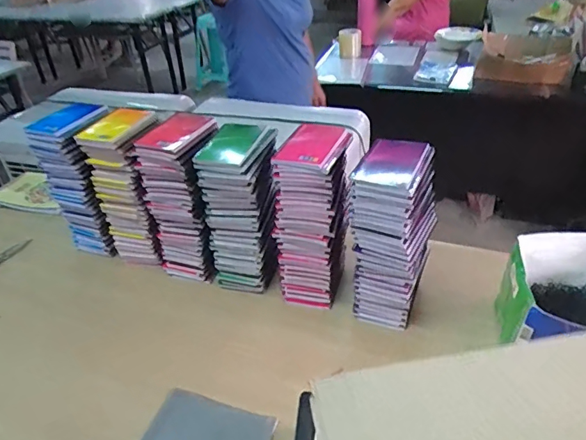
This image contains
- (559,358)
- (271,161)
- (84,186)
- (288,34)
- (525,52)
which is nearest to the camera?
(559,358)

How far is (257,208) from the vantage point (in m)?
0.839

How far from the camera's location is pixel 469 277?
0.921 meters

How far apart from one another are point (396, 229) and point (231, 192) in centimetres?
28.2

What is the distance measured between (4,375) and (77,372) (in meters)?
0.129

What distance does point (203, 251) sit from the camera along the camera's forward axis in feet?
3.117

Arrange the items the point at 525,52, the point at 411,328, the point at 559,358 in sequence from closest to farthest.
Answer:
the point at 559,358, the point at 411,328, the point at 525,52

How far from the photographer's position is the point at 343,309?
90.2 centimetres

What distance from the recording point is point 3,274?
42.35 inches

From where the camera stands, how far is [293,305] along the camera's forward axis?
92.2cm

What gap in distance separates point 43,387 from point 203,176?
1.565ft

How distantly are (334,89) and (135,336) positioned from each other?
1.887 m

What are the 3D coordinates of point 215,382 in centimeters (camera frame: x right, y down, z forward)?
(-13.8, 28.9, 85.0)

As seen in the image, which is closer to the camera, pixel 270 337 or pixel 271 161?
pixel 271 161

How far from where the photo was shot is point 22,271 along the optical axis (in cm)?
107.4

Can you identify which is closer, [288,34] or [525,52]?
[288,34]

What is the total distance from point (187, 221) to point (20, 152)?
0.895 metres

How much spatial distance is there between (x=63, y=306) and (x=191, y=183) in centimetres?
39.4

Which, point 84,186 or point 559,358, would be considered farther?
point 84,186

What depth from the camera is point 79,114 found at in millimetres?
962

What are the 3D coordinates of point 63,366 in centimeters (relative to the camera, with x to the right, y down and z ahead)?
(-42.7, 27.3, 89.1)

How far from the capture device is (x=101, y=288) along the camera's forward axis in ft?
3.254

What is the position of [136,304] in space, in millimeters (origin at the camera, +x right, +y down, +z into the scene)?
(-315, 170, 965)
